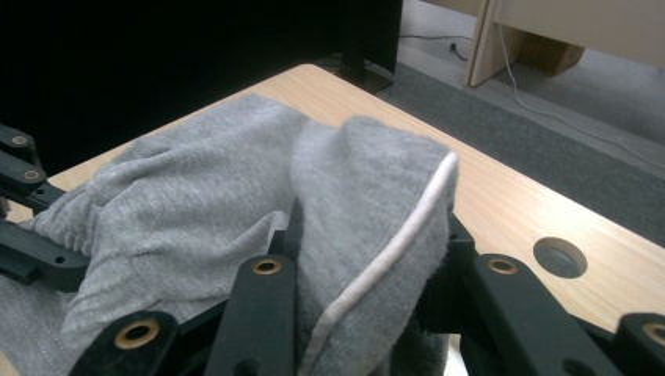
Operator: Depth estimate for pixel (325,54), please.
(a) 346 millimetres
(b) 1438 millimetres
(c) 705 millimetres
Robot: b
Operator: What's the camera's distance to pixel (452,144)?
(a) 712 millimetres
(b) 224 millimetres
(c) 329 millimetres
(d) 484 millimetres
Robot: d
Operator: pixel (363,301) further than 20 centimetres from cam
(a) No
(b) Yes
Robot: a
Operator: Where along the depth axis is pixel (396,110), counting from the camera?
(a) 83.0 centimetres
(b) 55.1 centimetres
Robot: b
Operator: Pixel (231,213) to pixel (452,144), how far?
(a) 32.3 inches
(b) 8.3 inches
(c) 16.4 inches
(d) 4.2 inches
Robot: c
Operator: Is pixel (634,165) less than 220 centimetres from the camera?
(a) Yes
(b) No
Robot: a
